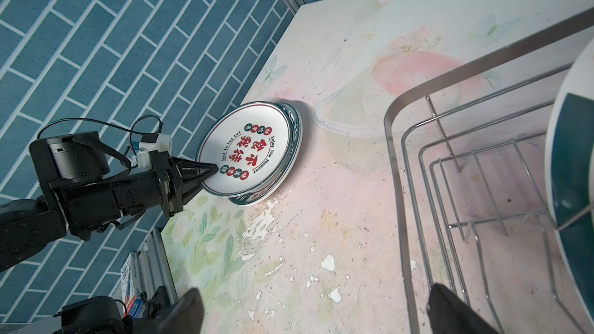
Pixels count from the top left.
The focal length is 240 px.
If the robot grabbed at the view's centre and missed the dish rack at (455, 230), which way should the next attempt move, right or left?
right
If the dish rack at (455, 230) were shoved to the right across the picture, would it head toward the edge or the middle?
the edge
